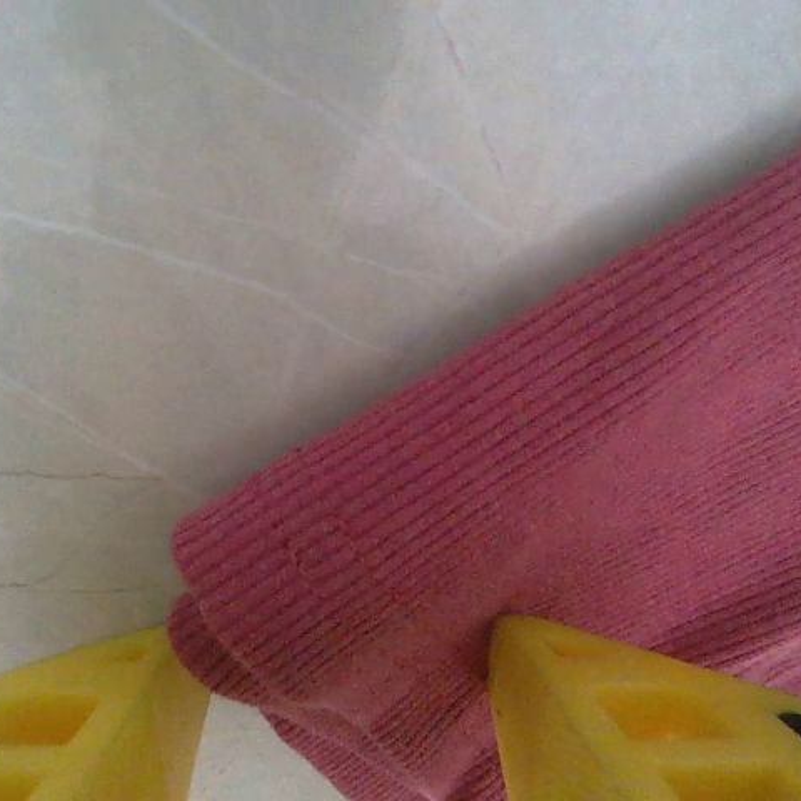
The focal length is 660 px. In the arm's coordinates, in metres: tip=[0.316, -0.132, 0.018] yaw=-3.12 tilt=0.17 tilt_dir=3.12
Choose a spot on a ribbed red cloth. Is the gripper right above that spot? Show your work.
Ribbed red cloth: pixel (644, 468)
Spot straight below the gripper: (346, 650)
Offset right in the image ≈ 0.039 m
Offset up in the image ≈ 0.027 m
Image right, in the arm's axes = (cos(yaw), sin(yaw)) = (cos(-3.12), sin(-3.12)) = (-1.000, -0.022)
Image up, in the arm's axes = (-sin(yaw), cos(yaw)) = (0.022, -1.000)
Move = offset right * image right + offset up * image up = 0.039 * (-1.000, -0.022) + 0.027 * (0.022, -1.000) = (-0.038, -0.028) m
Target = tip + move = (0.316, -0.132) + (-0.038, -0.028) = (0.278, -0.160) m
Distance to move = sqrt((-0.038)^2 + (-0.028)^2) = 0.047 m
Lined up (within 0.02 m)? 0.047 >= 0.02, so no
